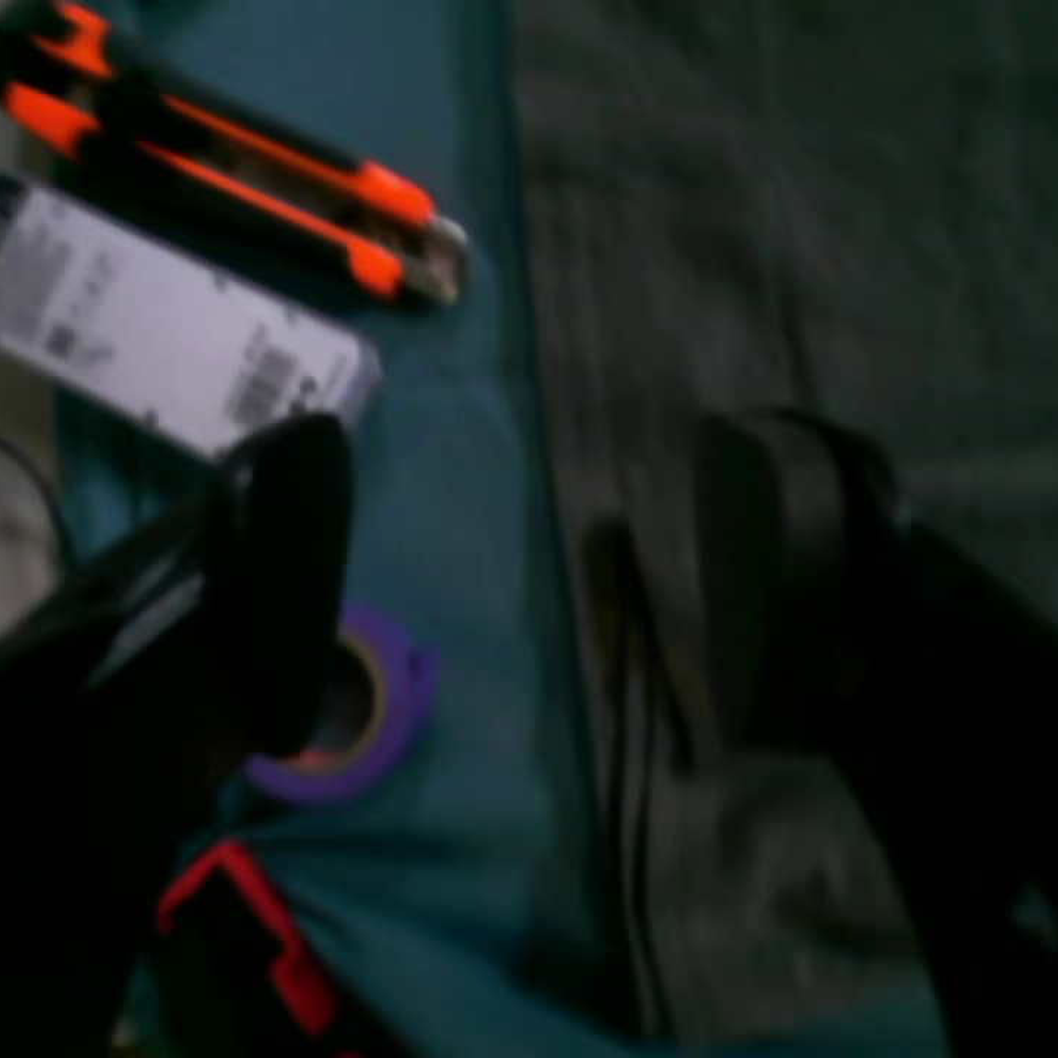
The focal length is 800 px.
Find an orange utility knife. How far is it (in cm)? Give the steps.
Pixel: (237, 171)
Edges: (193, 220), (252, 111)
Size in pixels = sqrt((252 - 193)^2 + (220 - 111)^2) = 124 px
Real size ≈ 3.5 cm
Distance from the camera = focal length * real size / size in pixels = 800 * 3.5 / 124 = 22.6 cm
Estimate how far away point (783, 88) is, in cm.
21.7
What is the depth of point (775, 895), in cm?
19.6
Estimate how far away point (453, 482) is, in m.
0.223
